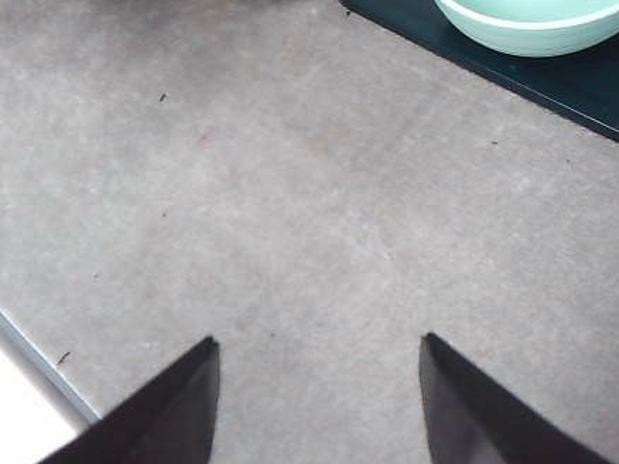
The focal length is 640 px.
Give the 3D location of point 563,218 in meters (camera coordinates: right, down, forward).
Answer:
(0.115, -0.006, 0.289)

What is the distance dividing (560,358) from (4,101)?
14.55 inches

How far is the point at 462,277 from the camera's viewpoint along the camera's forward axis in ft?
0.964

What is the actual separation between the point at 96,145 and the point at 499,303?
251mm

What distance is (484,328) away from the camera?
0.931ft

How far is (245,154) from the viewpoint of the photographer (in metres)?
0.352

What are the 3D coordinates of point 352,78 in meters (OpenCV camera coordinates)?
(0.024, -0.085, 0.347)

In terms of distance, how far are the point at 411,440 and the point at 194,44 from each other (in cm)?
26.0

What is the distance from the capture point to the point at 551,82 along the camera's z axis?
308 mm

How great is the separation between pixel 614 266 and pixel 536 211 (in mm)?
40

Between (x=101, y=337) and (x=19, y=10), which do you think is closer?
(x=101, y=337)

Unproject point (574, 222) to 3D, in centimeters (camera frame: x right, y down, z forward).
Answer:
(11.9, -0.4, 28.7)

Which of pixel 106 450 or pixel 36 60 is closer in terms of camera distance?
pixel 106 450

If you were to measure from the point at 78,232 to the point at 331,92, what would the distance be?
166 millimetres

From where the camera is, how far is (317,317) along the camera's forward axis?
1.014ft

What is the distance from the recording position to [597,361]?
26.6cm

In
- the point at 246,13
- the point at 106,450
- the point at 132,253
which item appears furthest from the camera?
the point at 246,13

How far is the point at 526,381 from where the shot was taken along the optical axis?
0.893 ft

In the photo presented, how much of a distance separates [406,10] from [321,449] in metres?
0.232

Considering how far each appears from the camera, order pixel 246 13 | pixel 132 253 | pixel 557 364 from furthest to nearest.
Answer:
pixel 246 13
pixel 132 253
pixel 557 364

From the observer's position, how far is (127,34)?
0.409m

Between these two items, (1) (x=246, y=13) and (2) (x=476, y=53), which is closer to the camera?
(2) (x=476, y=53)

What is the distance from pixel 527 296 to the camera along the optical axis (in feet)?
0.927
